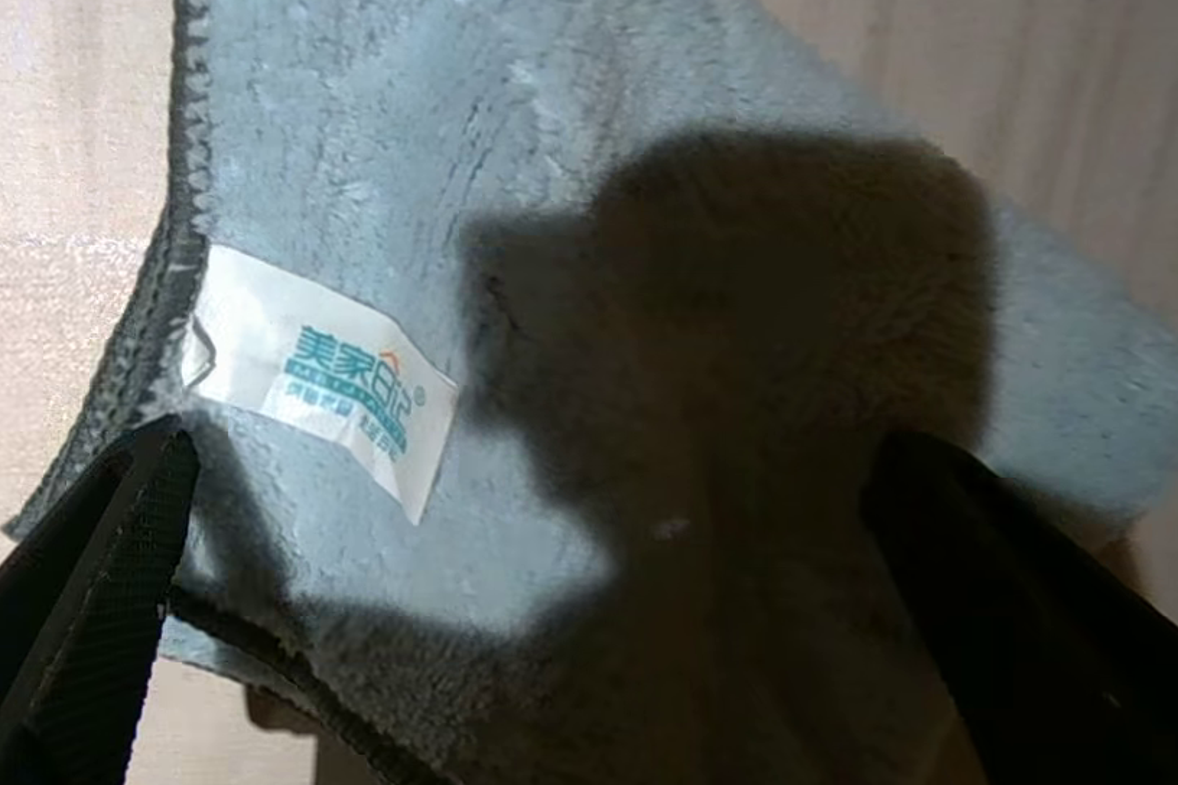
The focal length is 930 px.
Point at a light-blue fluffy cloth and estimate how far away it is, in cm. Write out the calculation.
Location: (712, 284)
Edge pixels: (327, 725), (813, 54)
Size in the image = √((813 − 327)² + (725 − 54)²) = 829 px
Physical size ≈ 11.5 cm
Distance = focal length × physical size ÷ size in the image = 930 × 11.5 ÷ 829 = 12.9 cm
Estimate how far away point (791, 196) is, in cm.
12.3
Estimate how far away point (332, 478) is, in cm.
12.4
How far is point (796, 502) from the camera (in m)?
0.130
